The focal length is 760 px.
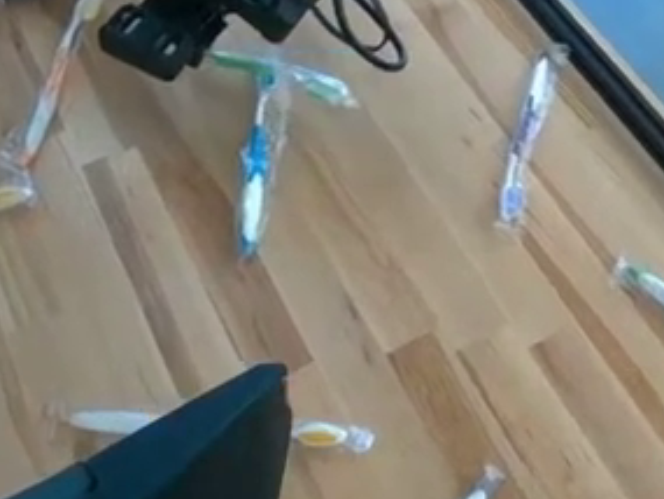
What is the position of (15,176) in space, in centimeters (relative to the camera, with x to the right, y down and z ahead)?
(-23.5, -5.5, 61.8)

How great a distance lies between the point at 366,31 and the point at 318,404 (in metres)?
0.343

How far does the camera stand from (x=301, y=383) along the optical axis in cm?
52.1

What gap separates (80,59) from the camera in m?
0.678

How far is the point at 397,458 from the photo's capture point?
0.490 meters

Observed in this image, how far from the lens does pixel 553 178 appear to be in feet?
1.927

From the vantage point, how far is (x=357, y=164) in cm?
60.7

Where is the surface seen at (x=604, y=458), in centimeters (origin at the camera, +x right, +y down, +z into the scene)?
(18.1, 13.9, 47.7)

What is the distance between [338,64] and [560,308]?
0.945 feet

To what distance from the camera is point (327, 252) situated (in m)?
0.569

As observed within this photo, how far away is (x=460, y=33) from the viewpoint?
0.671 m

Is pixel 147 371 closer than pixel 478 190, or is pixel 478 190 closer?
pixel 147 371

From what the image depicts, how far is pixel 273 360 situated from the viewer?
1.742 ft

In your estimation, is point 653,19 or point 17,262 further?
point 653,19

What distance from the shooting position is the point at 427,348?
52.6cm

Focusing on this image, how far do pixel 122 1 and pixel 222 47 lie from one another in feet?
0.352

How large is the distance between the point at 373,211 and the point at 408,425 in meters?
0.171

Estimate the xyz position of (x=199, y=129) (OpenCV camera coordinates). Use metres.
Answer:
(-0.103, -0.096, 0.634)

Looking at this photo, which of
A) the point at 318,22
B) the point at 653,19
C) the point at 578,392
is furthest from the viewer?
the point at 653,19

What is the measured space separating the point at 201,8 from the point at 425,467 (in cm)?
35.9

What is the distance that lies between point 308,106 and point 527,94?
18.5cm

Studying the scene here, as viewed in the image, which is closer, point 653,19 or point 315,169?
point 315,169

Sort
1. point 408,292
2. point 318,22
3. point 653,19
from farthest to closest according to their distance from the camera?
point 653,19 → point 318,22 → point 408,292
